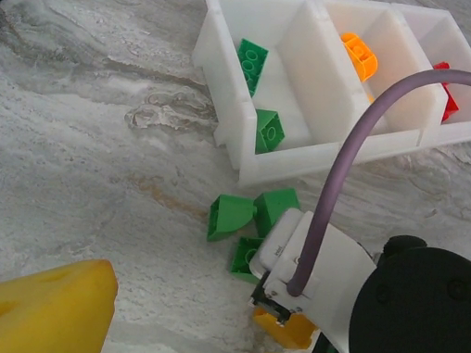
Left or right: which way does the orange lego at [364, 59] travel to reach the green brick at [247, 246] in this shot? left
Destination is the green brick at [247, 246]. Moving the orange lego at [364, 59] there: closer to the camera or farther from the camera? closer
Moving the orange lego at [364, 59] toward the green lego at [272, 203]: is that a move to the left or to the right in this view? left
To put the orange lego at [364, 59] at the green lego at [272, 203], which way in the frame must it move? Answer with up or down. down
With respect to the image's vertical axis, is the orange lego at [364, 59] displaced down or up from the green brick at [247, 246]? up
